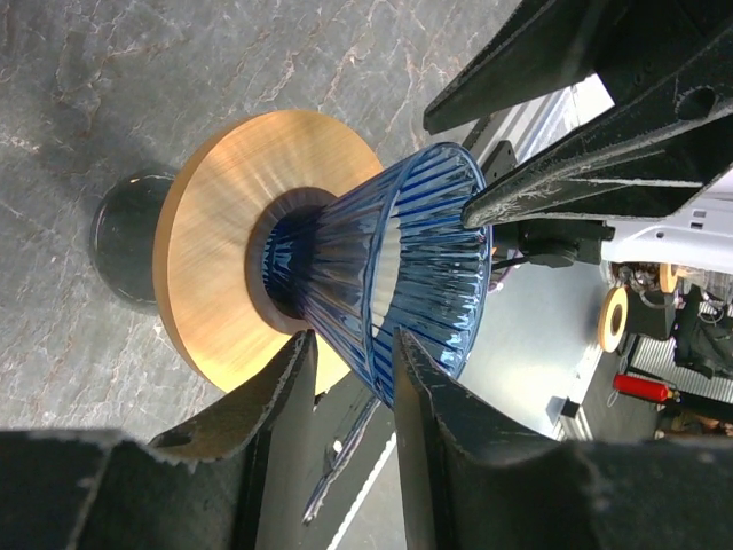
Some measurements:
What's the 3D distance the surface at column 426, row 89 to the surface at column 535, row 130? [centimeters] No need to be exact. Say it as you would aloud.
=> Twenty-three centimetres
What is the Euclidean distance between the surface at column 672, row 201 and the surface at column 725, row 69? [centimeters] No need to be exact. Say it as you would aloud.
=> Seven centimetres
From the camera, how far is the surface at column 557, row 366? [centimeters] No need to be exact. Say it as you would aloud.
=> Eighty-one centimetres
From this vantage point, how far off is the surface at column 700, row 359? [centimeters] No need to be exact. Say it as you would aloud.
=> Three hundred seventy-one centimetres
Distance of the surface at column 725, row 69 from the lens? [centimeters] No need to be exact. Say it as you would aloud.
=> Thirteen centimetres
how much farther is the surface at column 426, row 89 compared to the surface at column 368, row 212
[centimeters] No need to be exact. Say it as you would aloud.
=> Thirty-two centimetres
